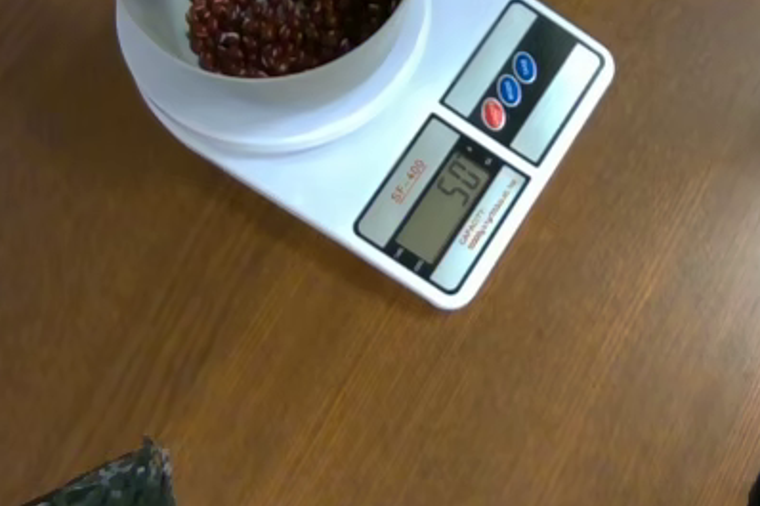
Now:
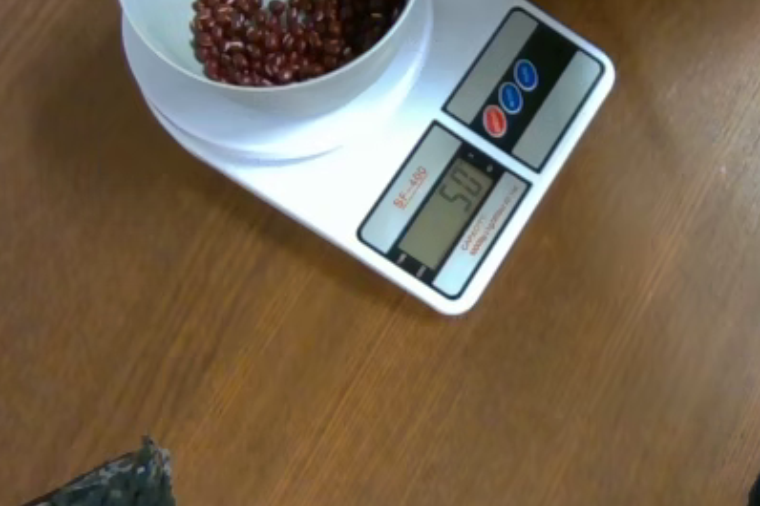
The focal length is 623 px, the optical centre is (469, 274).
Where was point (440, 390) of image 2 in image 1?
[437, 385]
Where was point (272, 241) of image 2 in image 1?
[268, 235]
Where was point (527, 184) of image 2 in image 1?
[526, 177]
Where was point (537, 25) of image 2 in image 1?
[536, 17]
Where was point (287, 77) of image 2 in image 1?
[283, 69]
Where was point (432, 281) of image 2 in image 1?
[430, 275]
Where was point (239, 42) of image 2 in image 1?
[235, 34]
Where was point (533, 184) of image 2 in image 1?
[532, 177]
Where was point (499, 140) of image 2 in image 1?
[497, 133]
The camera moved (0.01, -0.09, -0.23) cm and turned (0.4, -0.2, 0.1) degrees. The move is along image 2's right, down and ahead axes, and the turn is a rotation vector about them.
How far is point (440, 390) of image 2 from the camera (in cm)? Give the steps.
In image 1: (437, 385)
Lens distortion: small
Corrected for the turn = (437, 385) rotated by (-0.4, 0.2, -0.1) degrees = (439, 390)
Disparity in x = 439 - 440 = -1 px, too small to triangulate
Depth by eye ≈ 28.9 cm
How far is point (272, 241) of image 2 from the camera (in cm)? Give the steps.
In image 1: (268, 235)
Lens distortion: small
Corrected for the turn = (268, 235) rotated by (-0.4, 0.2, -0.1) degrees = (270, 240)
Disparity in x = 270 - 272 = -2 px, too small to triangulate
Depth by eye ≈ 30.2 cm
